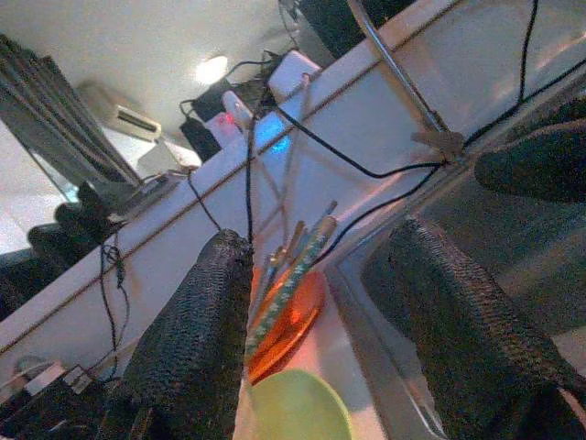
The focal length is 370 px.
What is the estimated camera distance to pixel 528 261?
0.49m

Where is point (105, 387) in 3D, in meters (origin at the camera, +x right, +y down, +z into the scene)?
(-0.299, 0.260, 0.589)

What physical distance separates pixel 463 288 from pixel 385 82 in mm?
546

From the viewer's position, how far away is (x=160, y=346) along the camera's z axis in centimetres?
6.4

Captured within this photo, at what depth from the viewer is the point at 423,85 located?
1.874 feet

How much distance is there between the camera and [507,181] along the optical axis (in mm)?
152

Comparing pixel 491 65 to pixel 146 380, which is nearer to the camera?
pixel 146 380

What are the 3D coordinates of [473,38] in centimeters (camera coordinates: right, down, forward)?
(27.8, -28.5, 56.1)

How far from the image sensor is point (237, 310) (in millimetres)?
85

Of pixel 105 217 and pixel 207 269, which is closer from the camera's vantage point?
pixel 207 269

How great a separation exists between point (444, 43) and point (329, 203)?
11.91 inches

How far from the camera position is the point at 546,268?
0.47m

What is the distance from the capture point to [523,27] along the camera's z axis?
557 mm

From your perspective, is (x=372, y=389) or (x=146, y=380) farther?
(x=372, y=389)

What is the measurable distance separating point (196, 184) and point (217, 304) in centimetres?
52.2

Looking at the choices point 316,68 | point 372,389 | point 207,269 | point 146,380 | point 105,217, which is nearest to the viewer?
point 146,380

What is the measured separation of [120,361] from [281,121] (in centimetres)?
46.9

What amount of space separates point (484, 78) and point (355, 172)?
25.1 centimetres

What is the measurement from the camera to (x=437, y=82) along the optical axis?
0.57m

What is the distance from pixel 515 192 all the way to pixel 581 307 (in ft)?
1.12

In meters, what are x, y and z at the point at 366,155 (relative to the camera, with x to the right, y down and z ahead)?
(0.114, -0.106, 0.574)

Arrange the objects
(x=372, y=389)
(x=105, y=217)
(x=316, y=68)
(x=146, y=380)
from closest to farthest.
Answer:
(x=146, y=380) → (x=372, y=389) → (x=316, y=68) → (x=105, y=217)

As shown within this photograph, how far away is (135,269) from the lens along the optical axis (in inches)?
23.86
